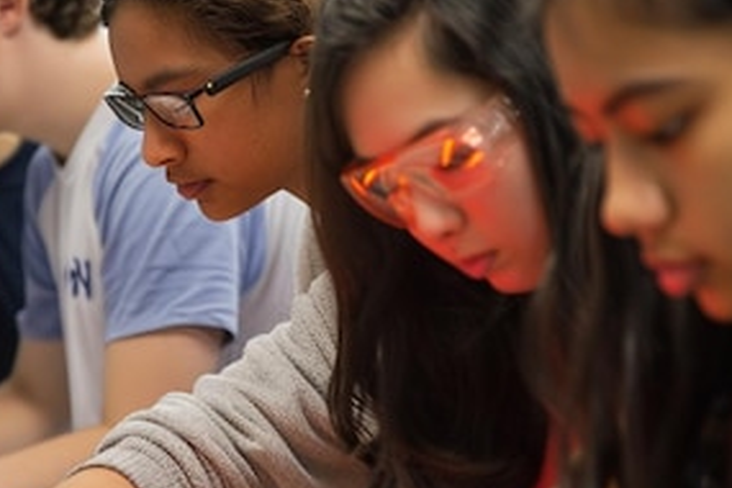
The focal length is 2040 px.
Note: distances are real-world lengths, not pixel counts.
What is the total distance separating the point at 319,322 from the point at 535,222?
17.3 inches

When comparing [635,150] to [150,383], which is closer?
[635,150]

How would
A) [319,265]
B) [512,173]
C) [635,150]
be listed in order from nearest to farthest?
[635,150], [512,173], [319,265]

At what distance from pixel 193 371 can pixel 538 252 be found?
3.44 ft

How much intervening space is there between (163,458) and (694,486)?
0.63m

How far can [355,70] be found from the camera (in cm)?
141

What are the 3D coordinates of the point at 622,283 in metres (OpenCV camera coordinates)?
(0.15, 0.02, 1.19)

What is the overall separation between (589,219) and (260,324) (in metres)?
1.30

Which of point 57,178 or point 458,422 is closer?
point 458,422

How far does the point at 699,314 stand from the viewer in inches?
45.6

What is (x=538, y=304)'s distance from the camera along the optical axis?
129 centimetres

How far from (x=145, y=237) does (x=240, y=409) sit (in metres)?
0.77

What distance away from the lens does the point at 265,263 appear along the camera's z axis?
2496 mm

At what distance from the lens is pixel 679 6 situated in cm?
99

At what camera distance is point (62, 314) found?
280 centimetres

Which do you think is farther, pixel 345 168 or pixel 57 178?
pixel 57 178

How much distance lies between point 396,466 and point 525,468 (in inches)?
3.9

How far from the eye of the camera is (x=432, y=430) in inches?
58.6

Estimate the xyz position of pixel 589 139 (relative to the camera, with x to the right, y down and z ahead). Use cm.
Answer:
(12, -6, 114)

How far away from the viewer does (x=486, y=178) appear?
4.50 feet

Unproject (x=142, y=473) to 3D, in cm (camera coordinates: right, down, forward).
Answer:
(-18, 19, 167)

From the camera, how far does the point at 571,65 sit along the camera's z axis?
105 cm

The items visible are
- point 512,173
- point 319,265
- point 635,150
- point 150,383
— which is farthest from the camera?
point 150,383
